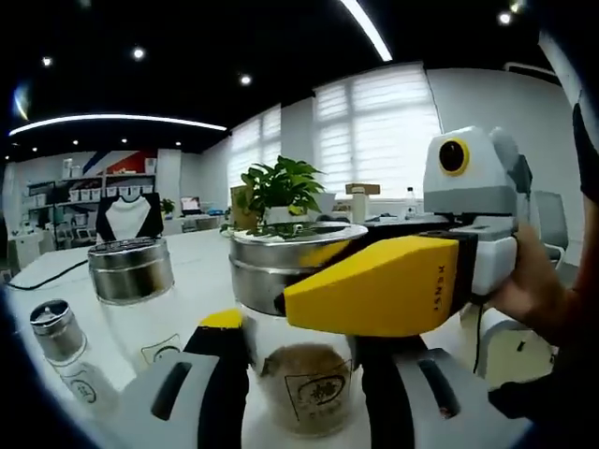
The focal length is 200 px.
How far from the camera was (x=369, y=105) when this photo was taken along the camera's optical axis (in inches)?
82.87

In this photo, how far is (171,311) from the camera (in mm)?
80

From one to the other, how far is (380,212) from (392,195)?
244 millimetres

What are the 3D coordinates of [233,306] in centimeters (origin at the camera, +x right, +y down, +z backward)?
(-10.3, 11.9, -25.1)

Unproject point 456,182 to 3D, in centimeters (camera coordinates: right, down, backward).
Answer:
(10.3, -2.7, -10.5)

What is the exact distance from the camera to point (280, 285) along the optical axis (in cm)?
5.9

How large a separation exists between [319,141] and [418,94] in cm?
151.3

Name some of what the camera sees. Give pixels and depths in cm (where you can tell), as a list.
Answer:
- white table (201, 281): 33.5 cm
- seasoning bottle (299, 360): 6.6 cm
- label (316, 393)

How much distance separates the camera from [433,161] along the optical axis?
0.123 metres

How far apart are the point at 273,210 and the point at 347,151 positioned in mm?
1887

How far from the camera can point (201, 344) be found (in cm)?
6.7

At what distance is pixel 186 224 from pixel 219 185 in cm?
121.8

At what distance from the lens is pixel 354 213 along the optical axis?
1.011m

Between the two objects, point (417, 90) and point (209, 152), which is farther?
point (209, 152)

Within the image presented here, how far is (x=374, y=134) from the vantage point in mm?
2132

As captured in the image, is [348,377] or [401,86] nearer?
[348,377]

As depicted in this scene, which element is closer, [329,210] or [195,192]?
[329,210]

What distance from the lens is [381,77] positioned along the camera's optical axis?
1.924 meters
